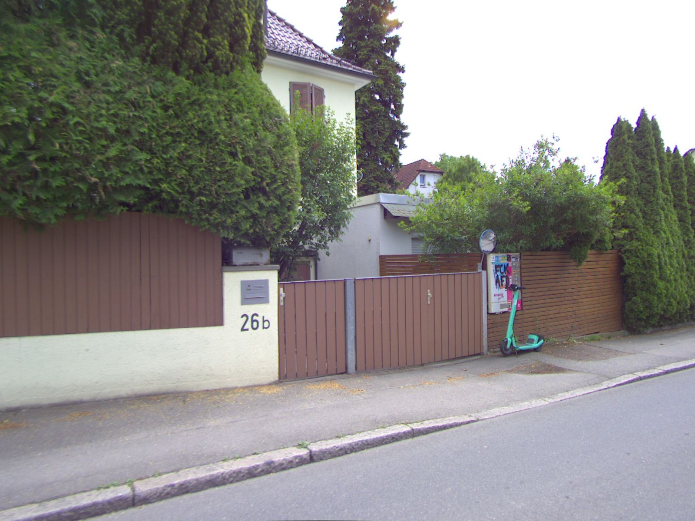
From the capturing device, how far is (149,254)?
14.9 ft

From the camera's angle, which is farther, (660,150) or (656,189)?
(660,150)

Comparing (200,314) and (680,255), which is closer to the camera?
(200,314)

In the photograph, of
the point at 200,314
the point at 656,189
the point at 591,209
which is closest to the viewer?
the point at 200,314

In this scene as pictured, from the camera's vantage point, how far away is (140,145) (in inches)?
157

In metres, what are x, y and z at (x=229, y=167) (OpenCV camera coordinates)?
(-1.28, -0.97, 4.57)

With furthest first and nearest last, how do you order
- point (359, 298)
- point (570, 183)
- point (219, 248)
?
point (570, 183) > point (359, 298) > point (219, 248)

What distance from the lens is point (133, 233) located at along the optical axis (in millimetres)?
4484

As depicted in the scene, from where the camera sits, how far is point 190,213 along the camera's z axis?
4.41 m

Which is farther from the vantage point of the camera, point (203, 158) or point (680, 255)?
point (680, 255)

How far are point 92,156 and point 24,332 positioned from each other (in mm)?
1791

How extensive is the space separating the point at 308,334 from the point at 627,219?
869 cm

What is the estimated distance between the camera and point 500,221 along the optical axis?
8.17 meters

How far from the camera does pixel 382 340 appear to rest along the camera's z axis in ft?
21.0

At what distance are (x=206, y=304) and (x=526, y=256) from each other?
21.7 feet

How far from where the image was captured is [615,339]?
9.04 metres

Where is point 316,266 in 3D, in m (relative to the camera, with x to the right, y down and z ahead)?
(-0.92, 0.16, 12.27)

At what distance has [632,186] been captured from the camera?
10.8m

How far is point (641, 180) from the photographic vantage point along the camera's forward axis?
10705mm

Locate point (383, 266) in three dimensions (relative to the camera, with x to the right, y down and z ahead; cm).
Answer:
(82, 14, 995)

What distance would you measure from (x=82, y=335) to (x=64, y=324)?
0.21 m

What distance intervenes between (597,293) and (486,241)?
4263 millimetres

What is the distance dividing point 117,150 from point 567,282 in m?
8.89
